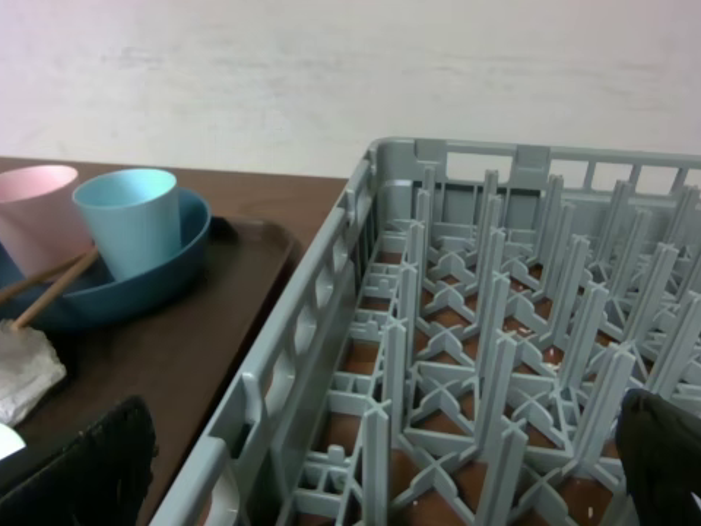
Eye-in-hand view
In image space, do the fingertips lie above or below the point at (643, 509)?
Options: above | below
above
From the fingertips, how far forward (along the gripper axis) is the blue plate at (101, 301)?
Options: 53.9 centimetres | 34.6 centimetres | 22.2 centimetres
22.2 centimetres
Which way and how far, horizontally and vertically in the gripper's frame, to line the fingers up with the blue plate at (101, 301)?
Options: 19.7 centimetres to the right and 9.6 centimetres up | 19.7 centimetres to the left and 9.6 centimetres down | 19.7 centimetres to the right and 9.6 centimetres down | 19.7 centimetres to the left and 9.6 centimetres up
19.7 centimetres to the left and 9.6 centimetres down
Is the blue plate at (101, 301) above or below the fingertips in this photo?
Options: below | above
above
